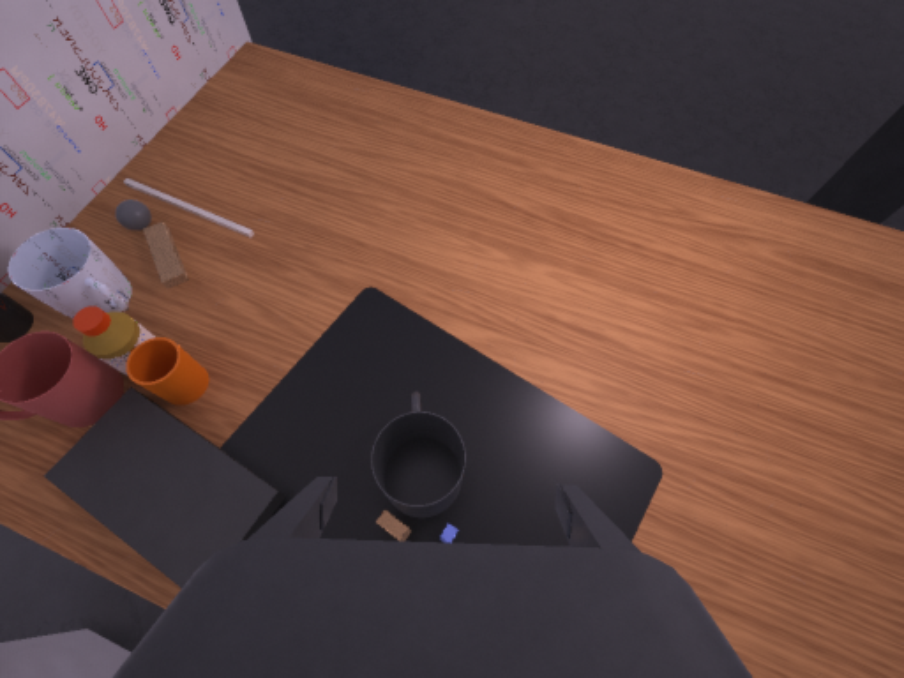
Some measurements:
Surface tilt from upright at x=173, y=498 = 90 degrees
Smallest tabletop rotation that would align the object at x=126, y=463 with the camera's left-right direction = 32 degrees
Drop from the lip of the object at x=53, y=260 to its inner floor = 86 millimeters
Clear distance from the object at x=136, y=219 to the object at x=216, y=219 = 30 millimeters
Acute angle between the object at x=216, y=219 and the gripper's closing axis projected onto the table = 23 degrees
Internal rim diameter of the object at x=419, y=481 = 88 millimeters
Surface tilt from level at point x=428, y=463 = 0 degrees
